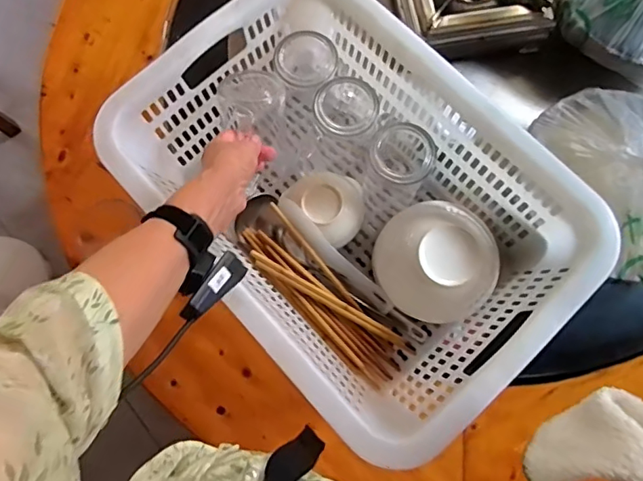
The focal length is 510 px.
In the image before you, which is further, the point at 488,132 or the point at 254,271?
the point at 254,271

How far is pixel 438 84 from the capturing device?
0.589 meters

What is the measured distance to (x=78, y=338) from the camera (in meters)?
0.331

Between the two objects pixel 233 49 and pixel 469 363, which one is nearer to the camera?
pixel 469 363

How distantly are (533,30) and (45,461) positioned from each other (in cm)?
77.0

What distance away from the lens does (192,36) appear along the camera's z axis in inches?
23.04

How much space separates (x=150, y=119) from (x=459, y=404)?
47.6 centimetres

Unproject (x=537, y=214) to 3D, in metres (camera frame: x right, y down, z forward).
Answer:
(0.258, -0.032, 0.613)

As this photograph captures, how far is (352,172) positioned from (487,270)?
0.774 ft

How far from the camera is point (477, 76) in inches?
31.24

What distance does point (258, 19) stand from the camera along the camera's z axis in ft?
2.062

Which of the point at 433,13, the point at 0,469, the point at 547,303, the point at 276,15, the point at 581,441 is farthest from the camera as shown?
the point at 433,13

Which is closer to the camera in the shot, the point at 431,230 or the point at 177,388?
the point at 431,230

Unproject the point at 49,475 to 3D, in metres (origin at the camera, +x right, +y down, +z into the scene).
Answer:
(-0.134, 0.116, 0.253)

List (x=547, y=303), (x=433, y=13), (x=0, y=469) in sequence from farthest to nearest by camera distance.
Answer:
1. (x=433, y=13)
2. (x=547, y=303)
3. (x=0, y=469)

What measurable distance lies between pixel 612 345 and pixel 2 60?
1.922 meters

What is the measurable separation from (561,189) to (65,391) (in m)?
0.493

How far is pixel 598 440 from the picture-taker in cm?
38.6

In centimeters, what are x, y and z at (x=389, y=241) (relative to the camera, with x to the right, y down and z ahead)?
(8.9, 0.1, 67.0)

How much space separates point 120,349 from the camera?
36.0cm

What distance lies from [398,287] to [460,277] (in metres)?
0.083

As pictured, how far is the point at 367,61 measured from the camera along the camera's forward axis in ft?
2.185

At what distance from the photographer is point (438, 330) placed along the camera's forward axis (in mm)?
680
